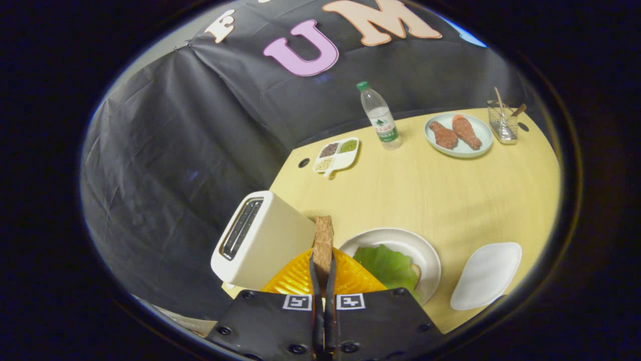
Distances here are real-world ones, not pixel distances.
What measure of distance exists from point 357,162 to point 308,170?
19.1 centimetres

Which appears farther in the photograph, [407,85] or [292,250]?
[407,85]

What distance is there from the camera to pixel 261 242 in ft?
0.774

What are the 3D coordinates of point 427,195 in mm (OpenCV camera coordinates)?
(209, 19, 288)

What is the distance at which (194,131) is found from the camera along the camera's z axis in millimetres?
557

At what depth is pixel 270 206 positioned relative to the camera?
266 mm

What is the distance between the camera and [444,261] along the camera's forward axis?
7.40 inches

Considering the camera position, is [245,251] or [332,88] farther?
[332,88]

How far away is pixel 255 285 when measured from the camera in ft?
0.698

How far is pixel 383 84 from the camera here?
459 mm

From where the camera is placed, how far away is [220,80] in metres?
0.546

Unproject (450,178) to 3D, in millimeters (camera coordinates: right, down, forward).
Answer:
(270, -20, 278)

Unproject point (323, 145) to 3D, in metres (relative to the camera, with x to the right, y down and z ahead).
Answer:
(-0.008, -0.200, 0.666)

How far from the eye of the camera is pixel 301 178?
0.573 m

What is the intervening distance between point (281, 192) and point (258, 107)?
513mm

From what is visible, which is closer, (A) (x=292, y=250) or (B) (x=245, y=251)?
(B) (x=245, y=251)

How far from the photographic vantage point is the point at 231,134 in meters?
0.696

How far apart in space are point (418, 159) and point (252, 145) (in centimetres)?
76.5

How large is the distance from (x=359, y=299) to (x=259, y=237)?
213mm

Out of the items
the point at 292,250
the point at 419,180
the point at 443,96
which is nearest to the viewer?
the point at 292,250

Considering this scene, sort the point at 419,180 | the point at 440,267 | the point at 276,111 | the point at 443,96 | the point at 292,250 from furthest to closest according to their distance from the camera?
the point at 276,111 > the point at 443,96 > the point at 419,180 > the point at 292,250 > the point at 440,267

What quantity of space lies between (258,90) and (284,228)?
72.0 centimetres

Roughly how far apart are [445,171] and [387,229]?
8.05 inches
